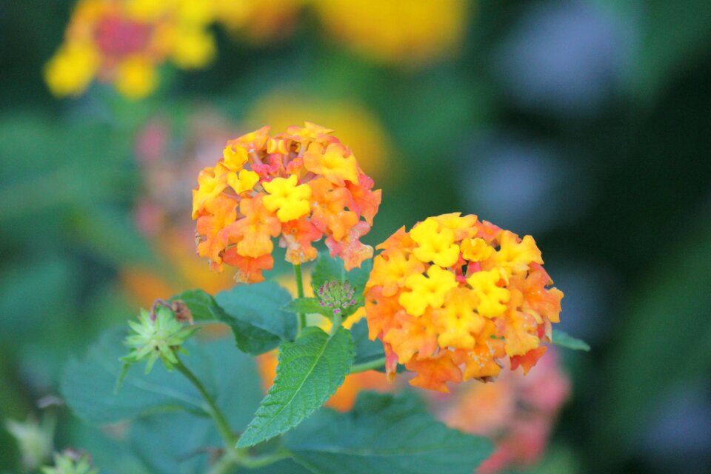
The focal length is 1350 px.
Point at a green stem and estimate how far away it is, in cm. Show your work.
Pixel: (211, 407)
Edges: (178, 358), (233, 449)
Apparent size = sqrt((233 - 178)^2 + (449 - 358)^2) = 106 px
True size: about 1.9 cm
Depth = focal length * true size / apparent size = 1350 * 1.9 / 106 = 24.2 cm
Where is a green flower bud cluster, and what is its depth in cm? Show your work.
Pixel: (158, 335)
Edges: (129, 364), (184, 308)
Apparent size = sqrt((184 - 129)^2 + (364 - 308)^2) = 78 px
True size: about 1.3 cm
Depth = focal length * true size / apparent size = 1350 * 1.3 / 78 = 22.5 cm
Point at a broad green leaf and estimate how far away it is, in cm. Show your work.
Pixel: (158, 384)
Edges: (61, 384), (258, 380)
Apparent size = sqrt((258 - 61)^2 + (384 - 380)^2) = 197 px
True size: about 3.8 cm
Depth = focal length * true size / apparent size = 1350 * 3.8 / 197 = 26.0 cm
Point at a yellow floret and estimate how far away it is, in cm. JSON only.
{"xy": [426, 290], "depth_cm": 21.6}
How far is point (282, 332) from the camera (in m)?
0.239
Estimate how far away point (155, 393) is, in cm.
25.8
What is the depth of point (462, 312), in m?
0.212
